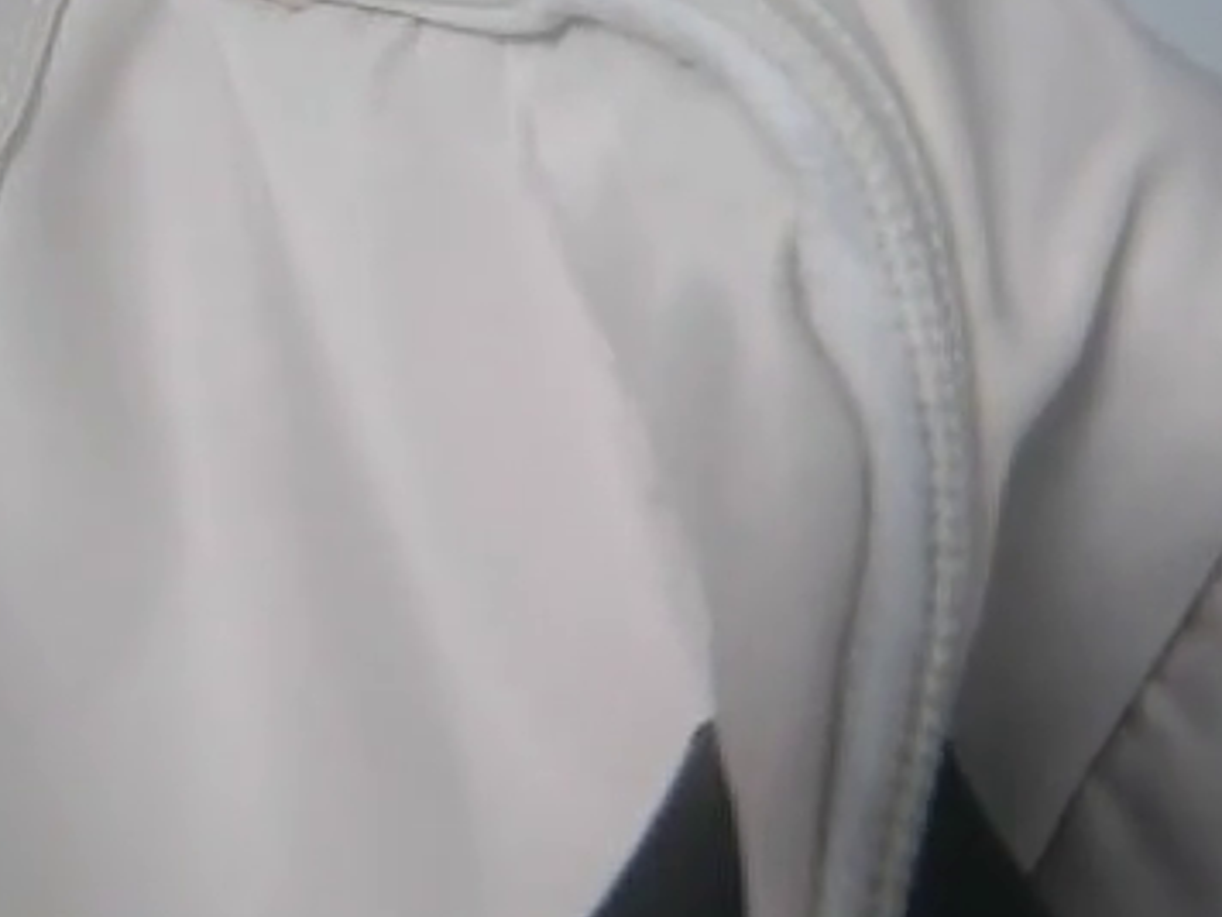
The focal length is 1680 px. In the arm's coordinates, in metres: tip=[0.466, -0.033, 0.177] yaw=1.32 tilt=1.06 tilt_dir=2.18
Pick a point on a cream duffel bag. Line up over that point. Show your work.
Cream duffel bag: at (389, 506)
Where the gripper would land: (73, 915)
Gap right in the picture ≈ 0.031 m
Gap up in the picture ≈ 0.052 m
Picture right, in the arm's axes = (cos(yaw), sin(yaw)) = (cos(1.32), sin(1.32)) = (0.248, 0.969)
Picture up, in the arm's axes = (-sin(yaw), cos(yaw)) = (-0.969, 0.248)
Move = gap right * picture right + gap up * picture up = 0.031 * (0.248, 0.969) + 0.052 * (-0.969, 0.248) = (-0.043, 0.043) m
New position = tip + move = (0.466, -0.033) + (-0.043, 0.043) = (0.423, 0.010) m
Length of the move = sqrt((-0.043)^2 + 0.043^2) = 0.061 m
Lined up before the move (within 0.02 m)? 0.061 >= 0.02, so no
